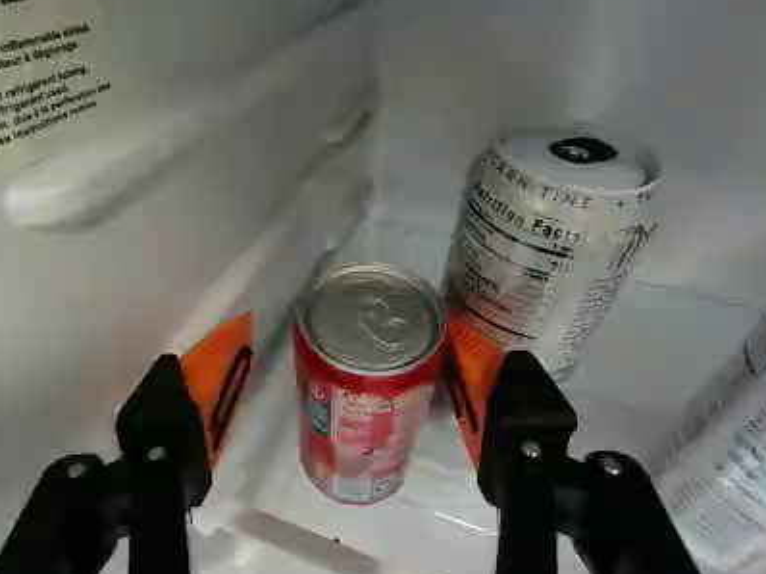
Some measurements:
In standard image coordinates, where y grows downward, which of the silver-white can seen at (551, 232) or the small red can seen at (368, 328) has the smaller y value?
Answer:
the silver-white can
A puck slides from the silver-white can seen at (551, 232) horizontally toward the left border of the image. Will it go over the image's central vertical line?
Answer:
yes
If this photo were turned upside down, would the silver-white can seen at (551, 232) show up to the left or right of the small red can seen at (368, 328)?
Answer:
left
